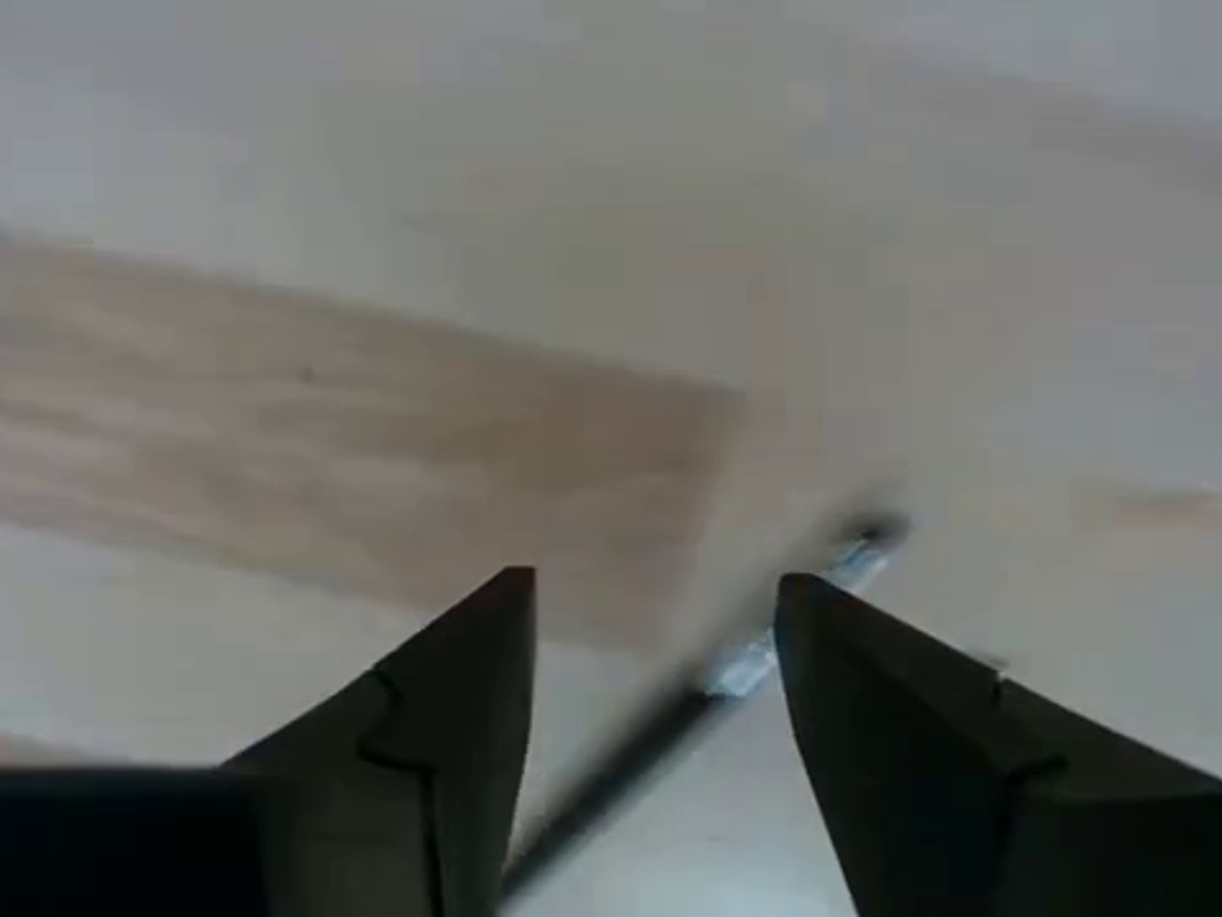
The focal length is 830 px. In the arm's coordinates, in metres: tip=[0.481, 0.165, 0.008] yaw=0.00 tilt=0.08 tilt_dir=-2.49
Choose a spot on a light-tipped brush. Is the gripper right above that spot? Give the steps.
Light-tipped brush: at (749, 666)
Spot straight below the gripper: (658, 544)
Offset right in the picture: about 0.015 m
Offset up in the picture: about -0.022 m
Picture right, in the arm's axes = (cos(yaw), sin(yaw)) = (cos(0.00), sin(0.00)) = (1.000, 0.000)
Picture up, in the arm's axes = (-sin(yaw), cos(yaw)) = (0.000, 1.000)
Move = offset right * picture right + offset up * picture up = 0.015 * (1.000, 0.000) + (-0.022) * (0.000, 1.000) = (0.015, -0.022) m
New position = tip + move = (0.481, 0.165) + (0.015, -0.022) = (0.496, 0.143) m
Length of the move = sqrt(0.015^2 + (-0.022)^2) = 0.027 m
Lined up (within 0.02 m)? 0.027 >= 0.02, so no
